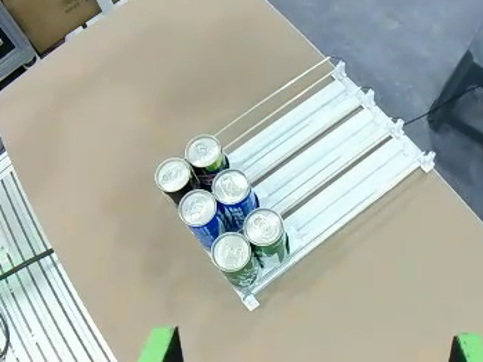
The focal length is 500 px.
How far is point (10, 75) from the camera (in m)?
1.921
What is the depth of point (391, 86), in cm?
190.8
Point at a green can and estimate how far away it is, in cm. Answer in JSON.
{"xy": [262, 225], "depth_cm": 63.7}
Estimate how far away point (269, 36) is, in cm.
91.3
